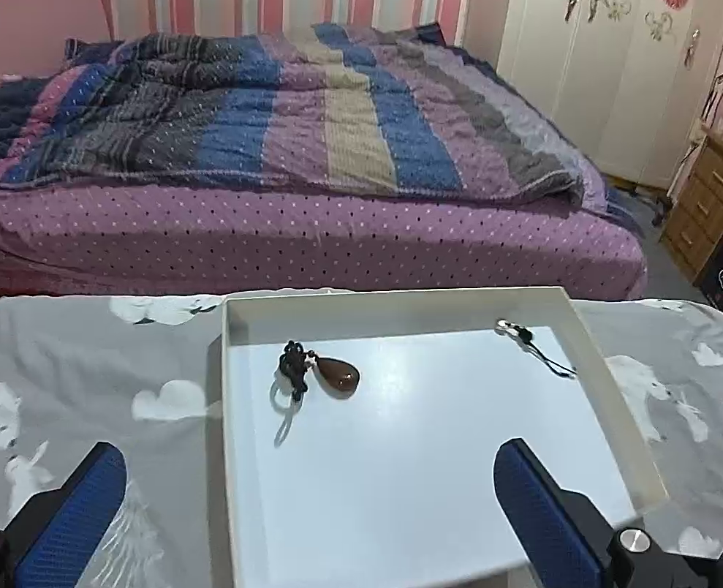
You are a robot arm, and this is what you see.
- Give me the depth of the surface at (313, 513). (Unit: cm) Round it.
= 27
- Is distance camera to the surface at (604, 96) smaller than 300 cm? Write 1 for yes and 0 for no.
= 1
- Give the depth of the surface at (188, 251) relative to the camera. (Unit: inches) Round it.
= 39
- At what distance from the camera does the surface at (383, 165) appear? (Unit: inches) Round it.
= 42
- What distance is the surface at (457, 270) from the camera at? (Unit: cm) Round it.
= 109
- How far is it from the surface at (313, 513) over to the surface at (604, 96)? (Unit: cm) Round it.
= 274
